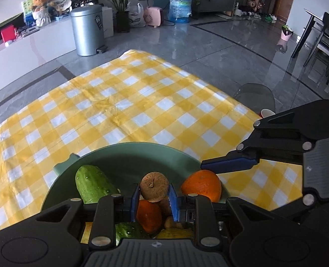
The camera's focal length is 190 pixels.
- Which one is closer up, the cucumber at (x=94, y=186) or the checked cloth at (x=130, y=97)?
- The cucumber
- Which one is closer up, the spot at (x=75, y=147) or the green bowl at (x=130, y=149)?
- The green bowl at (x=130, y=149)
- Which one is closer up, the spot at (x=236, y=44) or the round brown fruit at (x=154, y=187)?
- The round brown fruit at (x=154, y=187)
